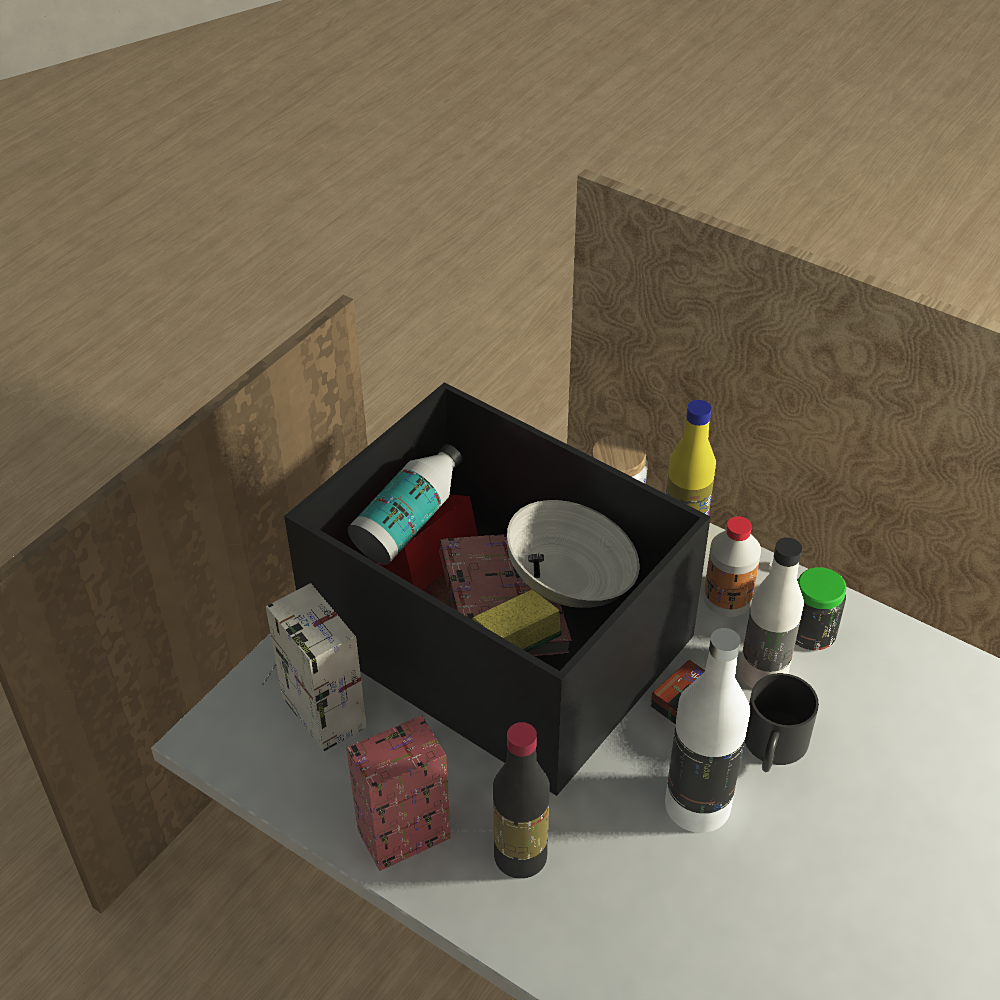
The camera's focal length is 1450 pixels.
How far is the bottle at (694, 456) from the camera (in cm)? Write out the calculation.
True size ≈ 5.3 cm
Edges: (672, 453), (714, 459)
Apparent size = sqrt((714 - 672)^2 + (459 - 453)^2) = 42 px
Depth = focal length * true size / apparent size = 1450 * 5.3 / 42 = 183.0 cm
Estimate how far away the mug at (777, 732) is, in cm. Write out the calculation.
True size ≈ 11.0 cm
Edges: (771, 765), (789, 674)
Apparent size = sqrt((789 - 771)^2 + (765 - 674)^2) = 93 px
Depth = focal length * true size / apparent size = 1450 * 11.0 / 93 = 171.5 cm
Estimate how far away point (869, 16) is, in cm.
438.3
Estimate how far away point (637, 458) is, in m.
1.861
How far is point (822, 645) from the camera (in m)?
1.821
